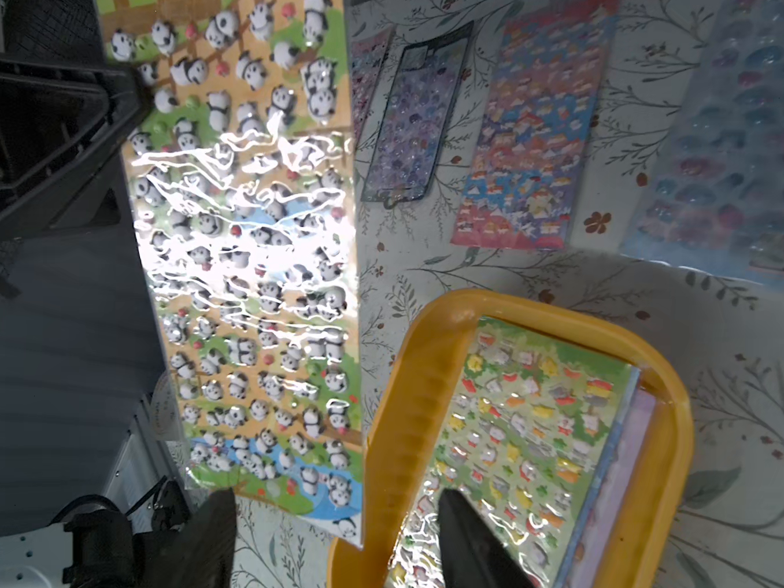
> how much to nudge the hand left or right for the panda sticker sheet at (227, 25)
Left 3.7 cm.
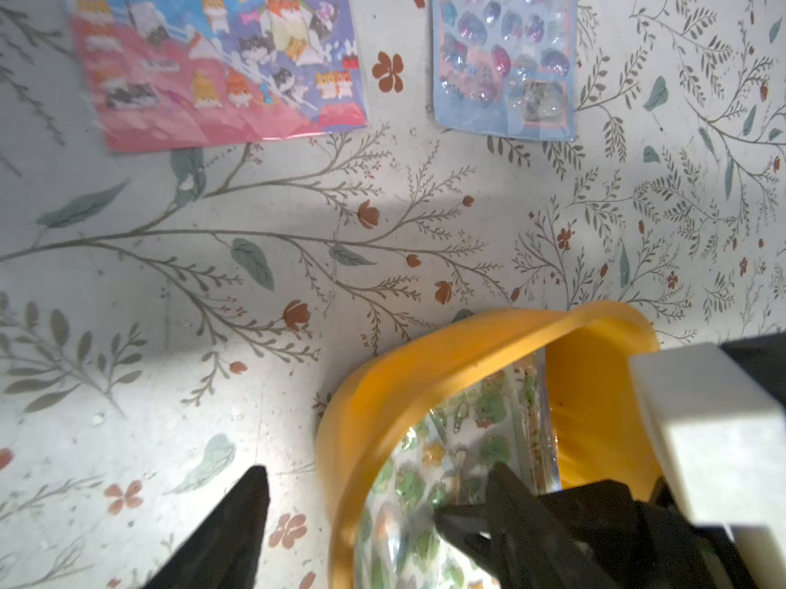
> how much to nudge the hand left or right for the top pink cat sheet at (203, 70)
Left 6.1 cm.
